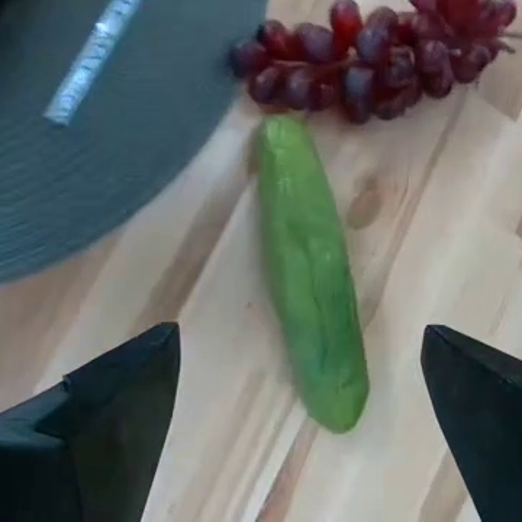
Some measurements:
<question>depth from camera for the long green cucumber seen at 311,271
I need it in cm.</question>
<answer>Approximately 22.1 cm</answer>
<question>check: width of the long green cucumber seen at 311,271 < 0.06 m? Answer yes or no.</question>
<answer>Yes</answer>
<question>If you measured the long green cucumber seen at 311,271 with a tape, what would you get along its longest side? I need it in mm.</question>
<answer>Approximately 161 mm</answer>
